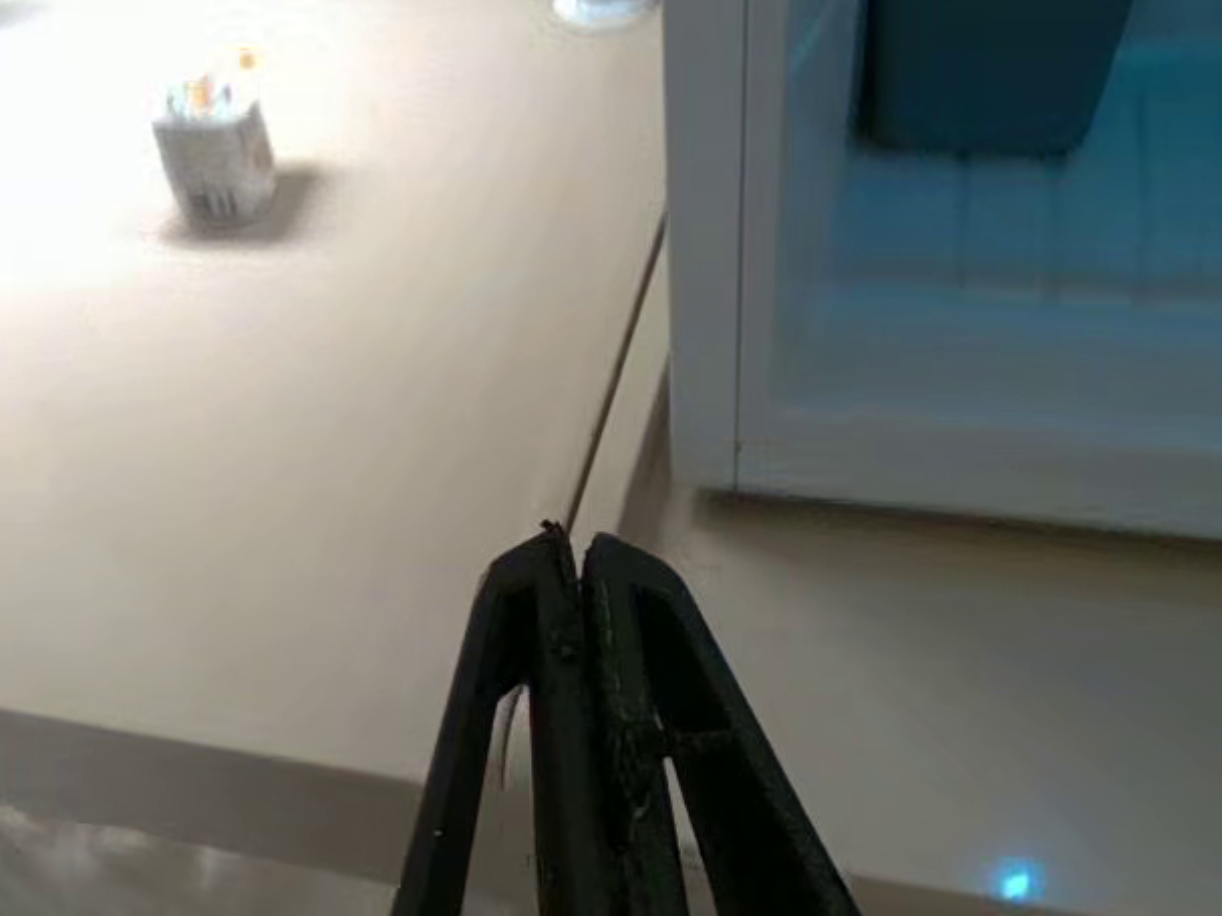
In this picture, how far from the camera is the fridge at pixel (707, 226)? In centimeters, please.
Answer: 36.6 centimeters
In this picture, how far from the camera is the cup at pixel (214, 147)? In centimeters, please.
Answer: 58.3 centimeters
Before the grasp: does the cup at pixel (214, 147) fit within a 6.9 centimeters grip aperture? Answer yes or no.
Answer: yes
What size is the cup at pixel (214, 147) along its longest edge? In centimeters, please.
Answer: 7.0 centimeters
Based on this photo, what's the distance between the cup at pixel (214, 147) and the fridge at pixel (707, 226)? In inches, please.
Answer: 11.9 inches
